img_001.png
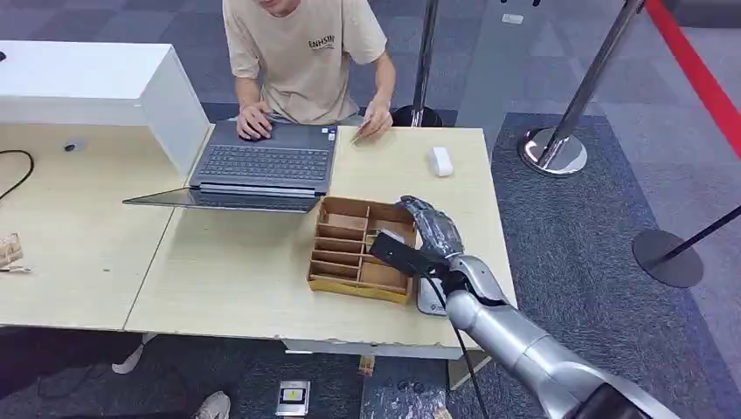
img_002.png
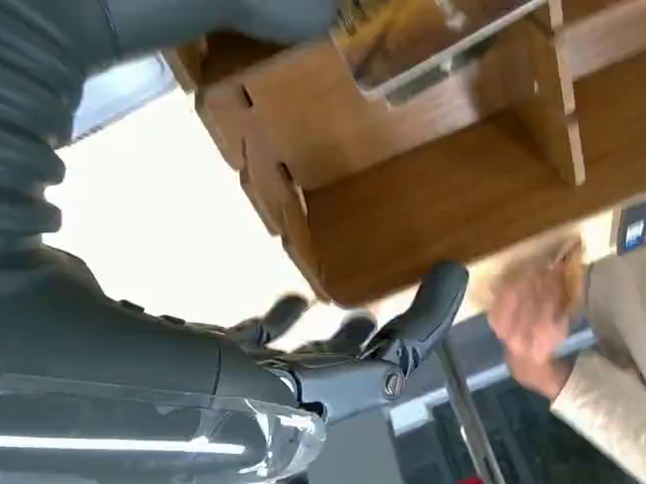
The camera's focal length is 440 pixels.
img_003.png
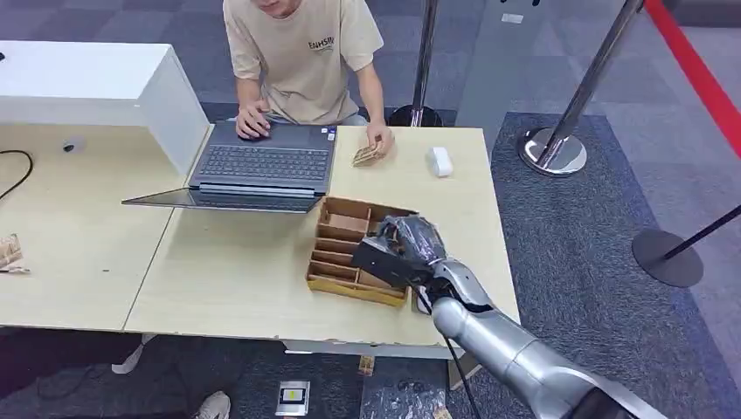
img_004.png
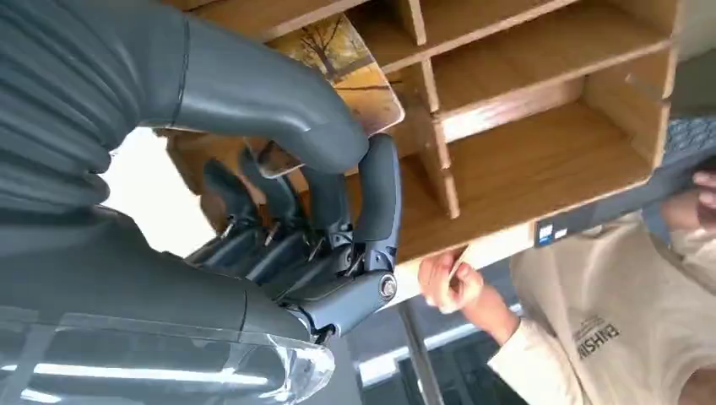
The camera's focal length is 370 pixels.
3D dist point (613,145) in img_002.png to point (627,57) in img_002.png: 51 millimetres.
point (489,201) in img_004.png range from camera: 189 millimetres.
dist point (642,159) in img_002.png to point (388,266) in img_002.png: 98 millimetres.
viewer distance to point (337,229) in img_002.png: 185 millimetres.
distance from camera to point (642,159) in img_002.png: 146 millimetres.
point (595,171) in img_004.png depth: 180 millimetres.
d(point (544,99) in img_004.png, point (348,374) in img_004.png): 842 millimetres.
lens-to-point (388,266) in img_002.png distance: 165 millimetres.
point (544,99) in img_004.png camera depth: 206 millimetres.
